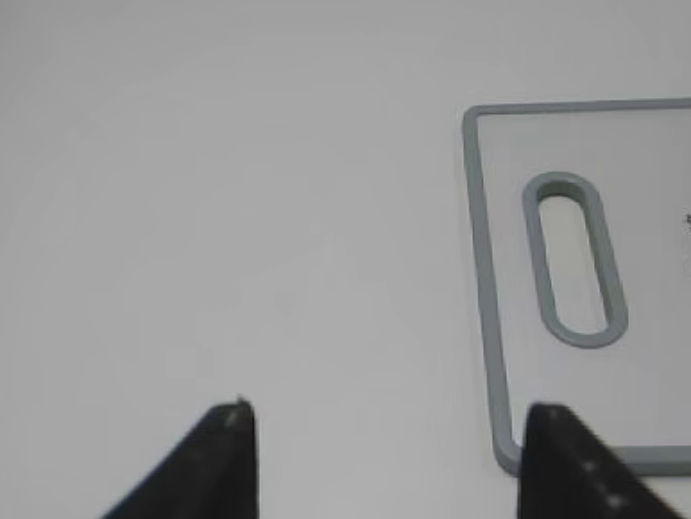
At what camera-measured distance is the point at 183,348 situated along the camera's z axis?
423mm

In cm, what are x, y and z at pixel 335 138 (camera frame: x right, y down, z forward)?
(-0.6, -7.1, 51.0)

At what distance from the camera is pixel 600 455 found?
0.333 ft

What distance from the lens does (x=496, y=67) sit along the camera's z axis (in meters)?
0.541

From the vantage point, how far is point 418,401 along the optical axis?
39.5 cm

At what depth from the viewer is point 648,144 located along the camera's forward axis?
48.0cm

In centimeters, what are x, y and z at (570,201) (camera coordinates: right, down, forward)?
(11.9, -3.1, 46.1)

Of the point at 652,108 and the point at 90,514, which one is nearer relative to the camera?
the point at 90,514

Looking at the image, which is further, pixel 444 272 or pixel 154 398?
pixel 444 272

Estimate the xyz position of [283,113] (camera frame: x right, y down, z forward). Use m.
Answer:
(-0.037, -0.088, 0.528)

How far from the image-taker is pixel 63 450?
0.393m

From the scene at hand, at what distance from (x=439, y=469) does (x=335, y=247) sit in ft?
0.438

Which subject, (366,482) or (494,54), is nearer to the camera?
(366,482)

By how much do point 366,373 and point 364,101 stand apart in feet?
0.633

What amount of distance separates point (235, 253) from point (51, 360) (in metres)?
0.103

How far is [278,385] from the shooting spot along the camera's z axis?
1.332 ft

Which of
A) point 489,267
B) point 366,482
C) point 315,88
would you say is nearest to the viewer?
point 366,482

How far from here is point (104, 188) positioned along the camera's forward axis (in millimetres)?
498

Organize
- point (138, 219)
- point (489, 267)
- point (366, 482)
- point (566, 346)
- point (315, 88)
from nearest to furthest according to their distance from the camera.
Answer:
1. point (366, 482)
2. point (566, 346)
3. point (489, 267)
4. point (138, 219)
5. point (315, 88)

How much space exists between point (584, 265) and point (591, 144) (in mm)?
87

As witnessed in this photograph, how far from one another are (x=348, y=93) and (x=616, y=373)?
241mm

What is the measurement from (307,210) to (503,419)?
161 millimetres

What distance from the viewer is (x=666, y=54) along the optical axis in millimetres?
535
